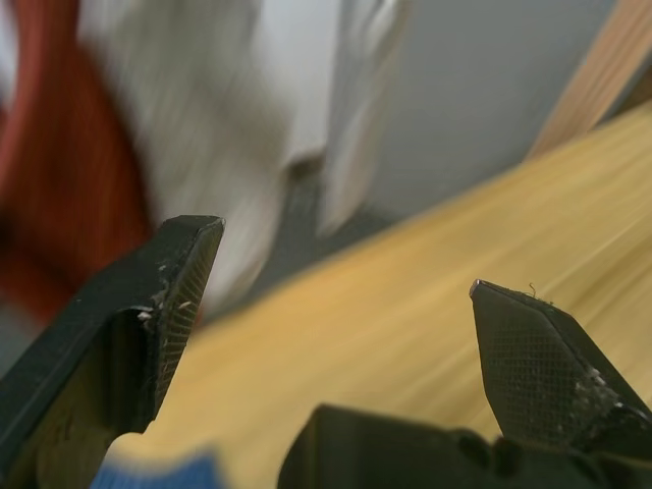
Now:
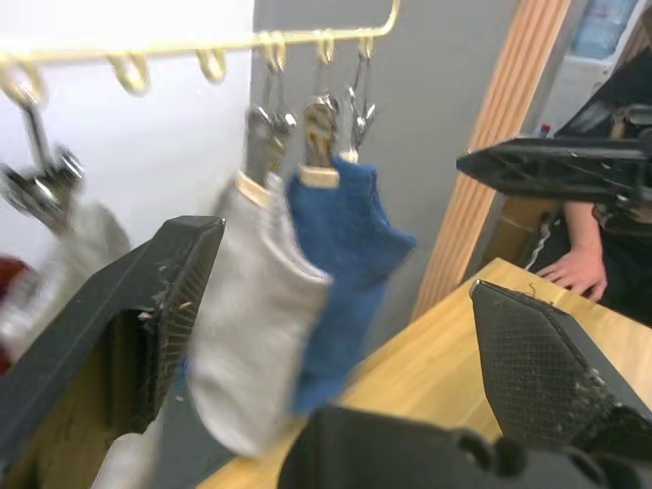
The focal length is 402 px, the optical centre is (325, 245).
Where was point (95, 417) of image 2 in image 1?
on the gripper
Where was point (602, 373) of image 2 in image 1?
on the gripper
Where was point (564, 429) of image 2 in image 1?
on the gripper
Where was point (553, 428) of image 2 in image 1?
on the gripper
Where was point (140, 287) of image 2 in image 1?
on the gripper
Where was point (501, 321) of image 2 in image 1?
on the gripper
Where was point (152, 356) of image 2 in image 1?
on the gripper
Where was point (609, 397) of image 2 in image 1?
on the gripper
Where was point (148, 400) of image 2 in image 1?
on the gripper
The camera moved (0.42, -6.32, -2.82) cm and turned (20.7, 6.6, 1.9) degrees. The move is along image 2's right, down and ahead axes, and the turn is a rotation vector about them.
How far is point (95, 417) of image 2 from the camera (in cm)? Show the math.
In image 1: it moves with the camera, so can't triangulate
Depth ≈ 6.2 cm
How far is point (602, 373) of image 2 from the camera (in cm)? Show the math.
In image 1: it moves with the camera, so can't triangulate
Depth ≈ 6.8 cm
